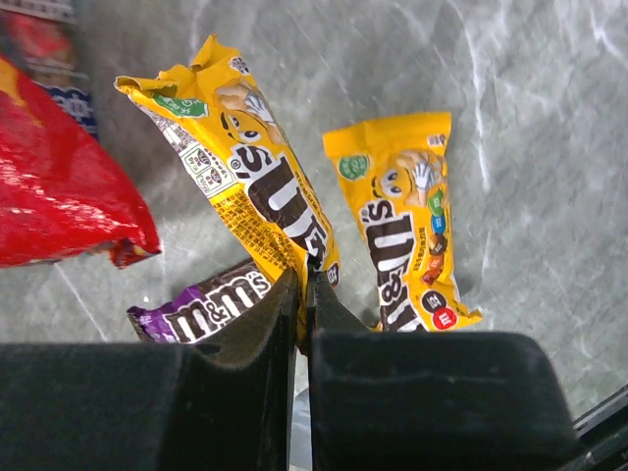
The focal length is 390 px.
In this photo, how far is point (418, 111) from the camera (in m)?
0.200

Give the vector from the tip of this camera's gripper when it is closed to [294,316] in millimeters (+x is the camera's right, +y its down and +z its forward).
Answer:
(-4, 4, -53)

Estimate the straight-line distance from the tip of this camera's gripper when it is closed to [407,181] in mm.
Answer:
72

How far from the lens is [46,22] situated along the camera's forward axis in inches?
8.18

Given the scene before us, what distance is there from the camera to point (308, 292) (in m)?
0.119

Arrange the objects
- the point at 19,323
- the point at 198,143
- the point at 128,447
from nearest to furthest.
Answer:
the point at 128,447, the point at 198,143, the point at 19,323

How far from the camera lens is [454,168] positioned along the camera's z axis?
0.205m

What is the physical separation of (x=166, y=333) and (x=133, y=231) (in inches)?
3.50

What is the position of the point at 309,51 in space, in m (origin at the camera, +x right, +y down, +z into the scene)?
(-0.006, -0.095, 0.202)

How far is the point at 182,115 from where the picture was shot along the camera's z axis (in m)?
0.121

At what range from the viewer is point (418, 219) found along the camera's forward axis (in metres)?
0.187

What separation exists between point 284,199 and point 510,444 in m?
0.115

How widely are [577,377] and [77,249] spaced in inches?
11.04

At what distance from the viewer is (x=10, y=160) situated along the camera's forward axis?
147 millimetres

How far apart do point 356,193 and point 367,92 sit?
0.183ft

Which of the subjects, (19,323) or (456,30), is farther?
(19,323)

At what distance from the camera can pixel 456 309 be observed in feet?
0.662

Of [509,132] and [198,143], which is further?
[509,132]

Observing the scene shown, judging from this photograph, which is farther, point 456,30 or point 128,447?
point 456,30

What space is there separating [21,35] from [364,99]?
0.606 ft

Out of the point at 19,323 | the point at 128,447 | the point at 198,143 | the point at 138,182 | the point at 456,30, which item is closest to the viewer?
the point at 128,447

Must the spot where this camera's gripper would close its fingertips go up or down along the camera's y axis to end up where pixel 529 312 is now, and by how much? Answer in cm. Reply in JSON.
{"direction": "down", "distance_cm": 2.9}

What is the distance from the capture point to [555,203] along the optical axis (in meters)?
0.201

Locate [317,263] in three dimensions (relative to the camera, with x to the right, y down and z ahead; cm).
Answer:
(-0.1, 1.1, 14.1)

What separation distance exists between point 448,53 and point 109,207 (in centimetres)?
17.6

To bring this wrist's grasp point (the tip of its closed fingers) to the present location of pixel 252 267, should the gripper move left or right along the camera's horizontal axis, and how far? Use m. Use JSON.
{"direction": "left", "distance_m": 0.036}

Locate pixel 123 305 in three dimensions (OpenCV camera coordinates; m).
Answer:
(-0.137, 0.050, 0.264)
